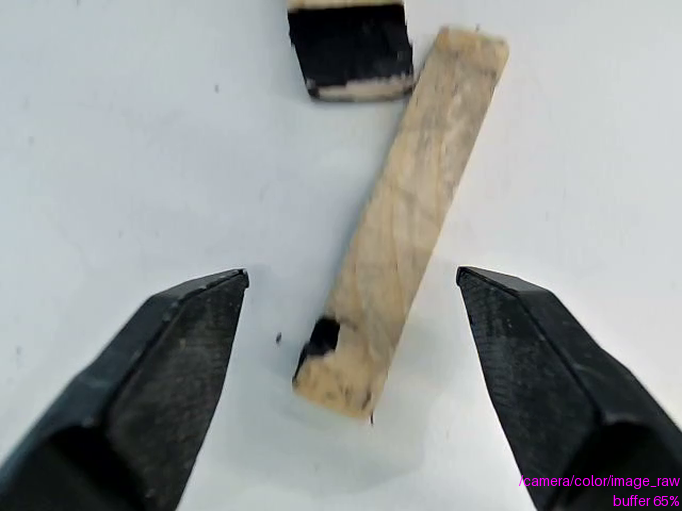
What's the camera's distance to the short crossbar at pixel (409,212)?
10.5 cm
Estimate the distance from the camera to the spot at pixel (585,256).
11.2 cm
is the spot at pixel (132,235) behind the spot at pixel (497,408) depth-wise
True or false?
True
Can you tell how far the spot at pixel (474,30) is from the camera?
11.9 cm
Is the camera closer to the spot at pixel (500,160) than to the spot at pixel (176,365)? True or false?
False
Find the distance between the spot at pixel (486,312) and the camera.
8.3 cm
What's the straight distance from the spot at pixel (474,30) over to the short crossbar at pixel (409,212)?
7.6 cm
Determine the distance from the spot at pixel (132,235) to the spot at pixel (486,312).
11.8 cm
